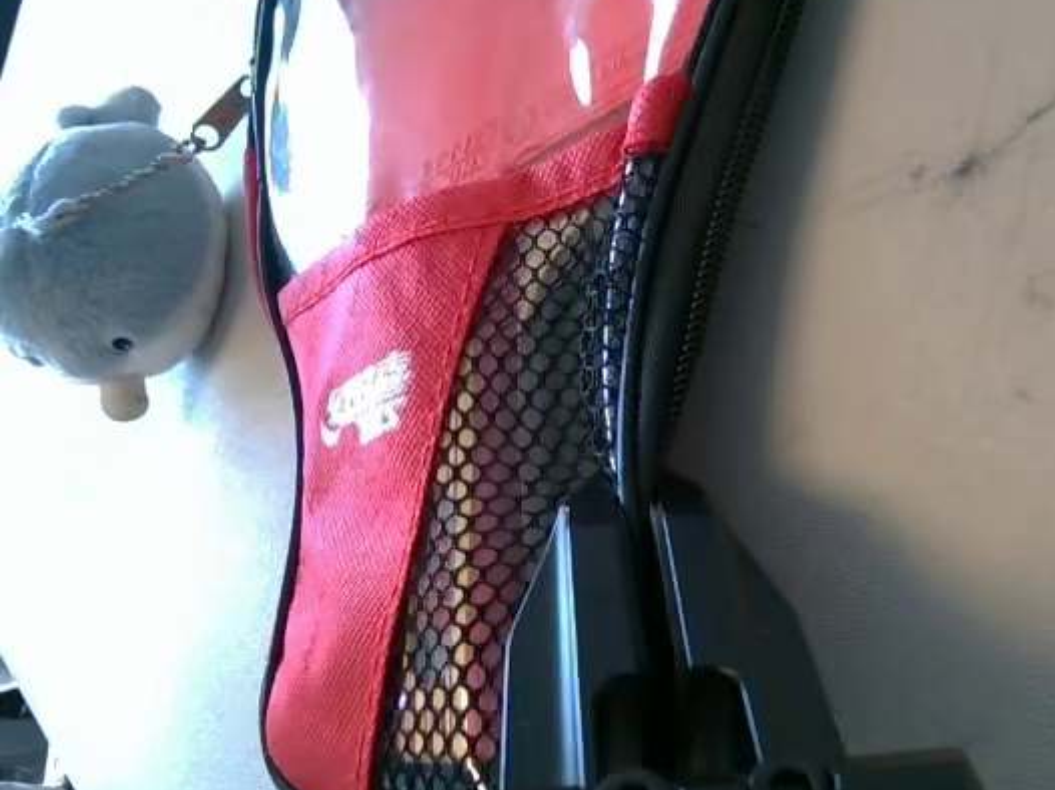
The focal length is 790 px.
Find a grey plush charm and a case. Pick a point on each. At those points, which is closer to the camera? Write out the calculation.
Grey plush charm: at (113, 251), depth: about 25.2 cm
Case: at (452, 313), depth: about 15.9 cm
Comparison: 15.9 < 25.2
Closer: case
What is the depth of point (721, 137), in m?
0.125
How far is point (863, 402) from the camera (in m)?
0.127
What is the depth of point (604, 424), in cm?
12.5
